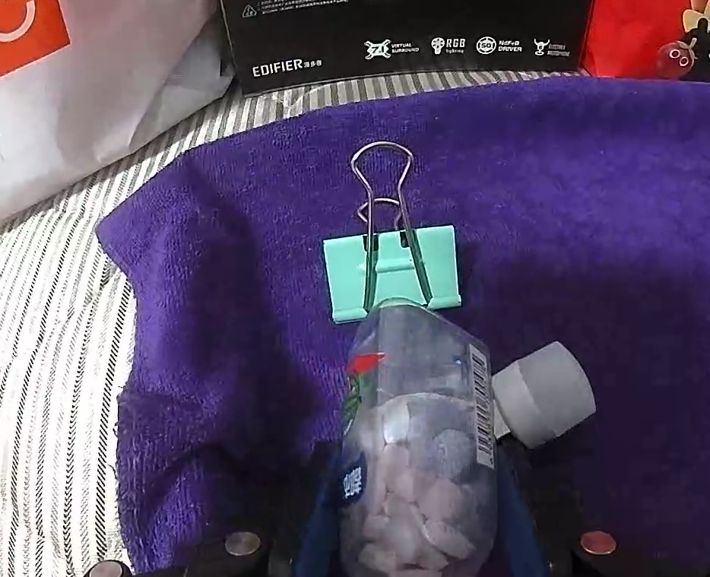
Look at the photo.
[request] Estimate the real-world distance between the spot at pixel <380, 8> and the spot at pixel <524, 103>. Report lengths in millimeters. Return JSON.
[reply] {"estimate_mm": 105}
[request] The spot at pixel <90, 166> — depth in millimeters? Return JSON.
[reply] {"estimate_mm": 214}
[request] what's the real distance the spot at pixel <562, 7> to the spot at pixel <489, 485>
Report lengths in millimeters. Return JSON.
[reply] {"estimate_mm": 260}
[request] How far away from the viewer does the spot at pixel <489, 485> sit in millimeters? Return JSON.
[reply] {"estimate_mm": 92}
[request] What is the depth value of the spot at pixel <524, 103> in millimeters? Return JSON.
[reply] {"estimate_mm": 175}
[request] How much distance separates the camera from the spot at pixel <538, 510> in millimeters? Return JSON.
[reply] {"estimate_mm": 78}
